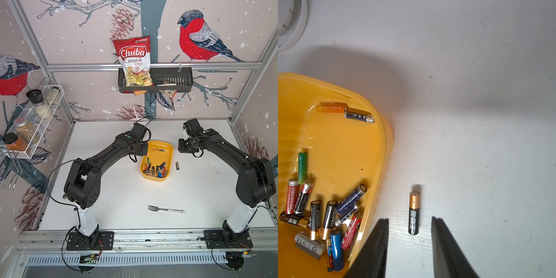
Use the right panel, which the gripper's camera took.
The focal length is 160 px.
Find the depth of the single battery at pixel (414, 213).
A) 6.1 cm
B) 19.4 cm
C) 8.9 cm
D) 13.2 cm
B) 19.4 cm
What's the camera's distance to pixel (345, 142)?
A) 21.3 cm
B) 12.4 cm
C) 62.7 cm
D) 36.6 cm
A) 21.3 cm
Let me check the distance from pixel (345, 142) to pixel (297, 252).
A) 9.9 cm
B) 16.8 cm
B) 16.8 cm
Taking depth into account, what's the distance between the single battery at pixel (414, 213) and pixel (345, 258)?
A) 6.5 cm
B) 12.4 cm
B) 12.4 cm
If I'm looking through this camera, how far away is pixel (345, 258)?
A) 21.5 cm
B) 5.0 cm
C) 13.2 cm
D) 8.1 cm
A) 21.5 cm
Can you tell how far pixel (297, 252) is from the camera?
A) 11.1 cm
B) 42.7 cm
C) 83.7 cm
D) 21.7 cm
D) 21.7 cm
